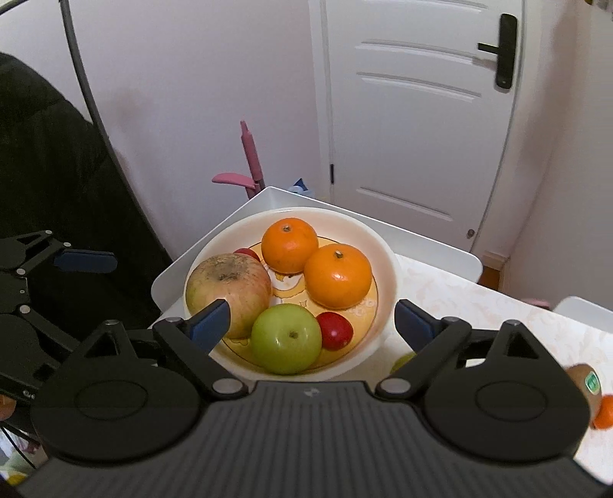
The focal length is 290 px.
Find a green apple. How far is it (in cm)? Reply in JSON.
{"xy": [286, 339], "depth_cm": 18.8}
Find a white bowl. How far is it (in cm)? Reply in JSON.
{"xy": [387, 261], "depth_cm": 26.6}
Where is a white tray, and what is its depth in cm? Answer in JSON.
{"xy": [169, 284], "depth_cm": 26.6}
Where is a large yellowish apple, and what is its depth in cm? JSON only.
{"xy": [230, 287], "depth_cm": 20.5}
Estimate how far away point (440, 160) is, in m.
1.047
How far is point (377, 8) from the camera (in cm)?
78.1
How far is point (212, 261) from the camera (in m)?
0.231
